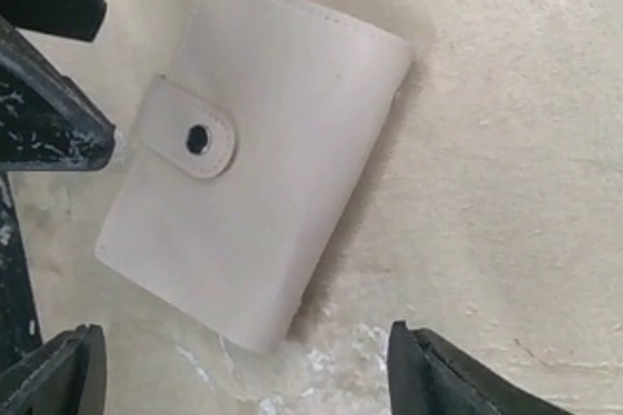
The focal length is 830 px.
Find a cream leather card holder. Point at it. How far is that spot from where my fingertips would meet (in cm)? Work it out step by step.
Where the fingertips would meet: pixel (248, 314), depth ≈ 14.8 cm
Cream leather card holder: pixel (263, 113), depth ≈ 25.7 cm
Forward = object depth - fingertip depth = 25.7 - 14.8 = 10.9 cm
Right of the fingertips ≈ 0.3 cm
Down from the fingertips ≈ -4.3 cm
Straight-line distance = sqrt(forward^2 + right^2 + down^2) = sqrt(10.9^2 + 0.3^2 + (-4.3)^2) = 11.7 cm
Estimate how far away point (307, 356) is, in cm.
26.7
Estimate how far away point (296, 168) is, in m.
0.25
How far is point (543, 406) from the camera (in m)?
0.10
